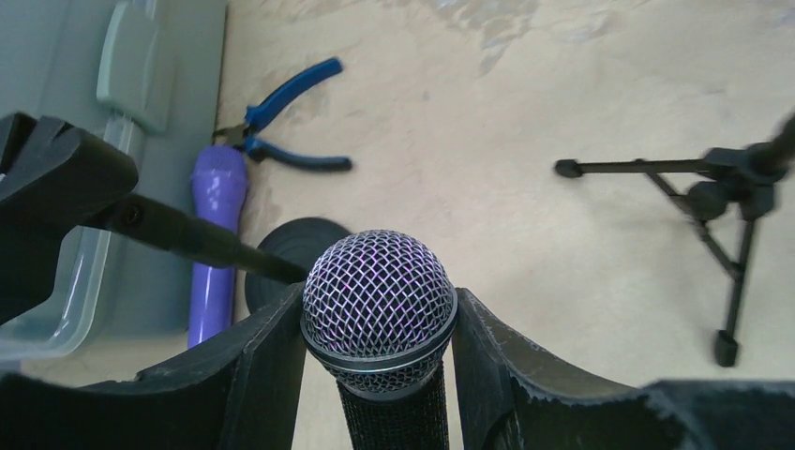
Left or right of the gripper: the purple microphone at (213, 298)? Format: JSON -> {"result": "left"}
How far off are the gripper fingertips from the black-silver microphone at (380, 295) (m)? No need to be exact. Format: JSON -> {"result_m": 0.03}
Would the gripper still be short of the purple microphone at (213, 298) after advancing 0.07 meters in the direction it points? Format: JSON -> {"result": true}
